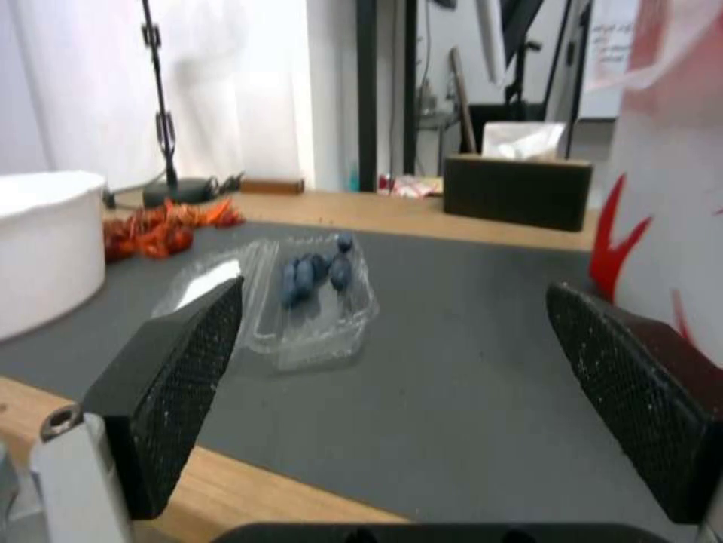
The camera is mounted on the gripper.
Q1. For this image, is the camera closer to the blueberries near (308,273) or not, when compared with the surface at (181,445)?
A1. nope

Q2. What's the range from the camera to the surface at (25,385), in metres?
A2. About 0.282 m from the camera.

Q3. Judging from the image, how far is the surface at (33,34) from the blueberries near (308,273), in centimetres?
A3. Somewhere around 118.9 cm.

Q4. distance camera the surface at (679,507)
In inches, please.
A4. Approximately 2.9 in.

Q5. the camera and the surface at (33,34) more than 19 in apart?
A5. yep

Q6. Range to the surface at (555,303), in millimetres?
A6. Somewhere near 117 mm.

